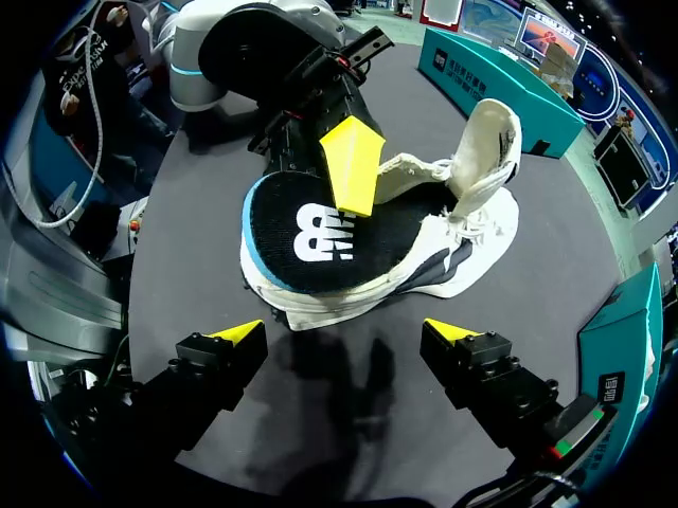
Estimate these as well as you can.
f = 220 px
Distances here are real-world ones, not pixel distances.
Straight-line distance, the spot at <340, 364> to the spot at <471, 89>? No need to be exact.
About 50 cm.

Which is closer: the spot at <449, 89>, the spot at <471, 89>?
The spot at <471, 89>.

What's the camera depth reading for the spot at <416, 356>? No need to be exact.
About 19 cm.

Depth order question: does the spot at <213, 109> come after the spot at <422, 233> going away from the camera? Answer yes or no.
Yes.

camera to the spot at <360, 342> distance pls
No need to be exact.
About 19 cm.

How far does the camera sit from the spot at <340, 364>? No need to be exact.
About 18 cm.

